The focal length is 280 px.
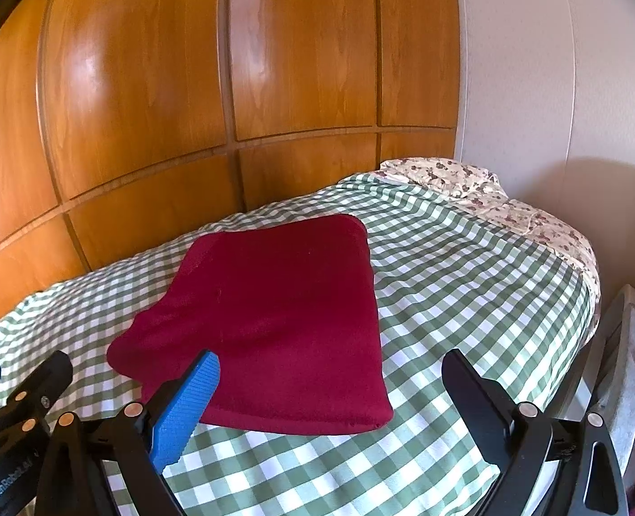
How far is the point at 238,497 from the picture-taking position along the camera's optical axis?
131mm

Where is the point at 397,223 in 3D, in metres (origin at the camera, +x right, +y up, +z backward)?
(0.144, 0.064, -0.479)

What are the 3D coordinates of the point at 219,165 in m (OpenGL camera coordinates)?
(-0.200, 0.192, -0.517)

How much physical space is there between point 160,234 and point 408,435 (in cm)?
55.9

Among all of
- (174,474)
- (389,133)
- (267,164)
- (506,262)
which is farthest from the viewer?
(389,133)

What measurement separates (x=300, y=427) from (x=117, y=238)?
1.726 feet

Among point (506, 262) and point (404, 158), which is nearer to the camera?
point (506, 262)

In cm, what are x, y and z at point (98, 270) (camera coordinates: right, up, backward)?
(-43.2, -1.5, -41.5)

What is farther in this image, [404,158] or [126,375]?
[404,158]

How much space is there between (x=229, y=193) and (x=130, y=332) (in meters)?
0.429

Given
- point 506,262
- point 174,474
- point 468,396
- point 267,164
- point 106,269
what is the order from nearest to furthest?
point 468,396 < point 174,474 < point 506,262 < point 106,269 < point 267,164

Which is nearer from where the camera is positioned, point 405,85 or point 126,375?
point 126,375

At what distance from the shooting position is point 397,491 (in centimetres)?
13.4

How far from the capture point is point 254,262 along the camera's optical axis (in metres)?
0.270

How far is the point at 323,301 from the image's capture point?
219mm

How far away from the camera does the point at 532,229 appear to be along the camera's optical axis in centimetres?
45.8

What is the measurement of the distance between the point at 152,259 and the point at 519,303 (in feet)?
1.791

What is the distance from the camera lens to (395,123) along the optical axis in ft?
2.230

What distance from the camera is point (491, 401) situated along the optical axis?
0.062 m

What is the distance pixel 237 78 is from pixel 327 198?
31.8cm

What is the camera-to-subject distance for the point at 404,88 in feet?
2.070

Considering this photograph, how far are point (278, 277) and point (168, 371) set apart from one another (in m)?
0.128

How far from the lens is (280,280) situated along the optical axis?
243 millimetres
